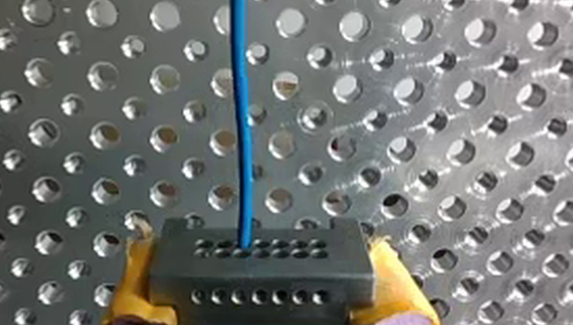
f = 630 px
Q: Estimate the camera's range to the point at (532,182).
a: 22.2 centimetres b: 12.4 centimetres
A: a
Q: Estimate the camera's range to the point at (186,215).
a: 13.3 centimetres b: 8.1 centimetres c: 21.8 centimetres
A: c
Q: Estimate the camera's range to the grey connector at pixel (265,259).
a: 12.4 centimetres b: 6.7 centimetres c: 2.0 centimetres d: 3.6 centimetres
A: a
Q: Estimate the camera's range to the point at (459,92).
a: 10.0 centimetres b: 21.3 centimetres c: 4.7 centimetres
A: b
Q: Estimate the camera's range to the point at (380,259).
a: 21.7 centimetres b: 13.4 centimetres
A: b
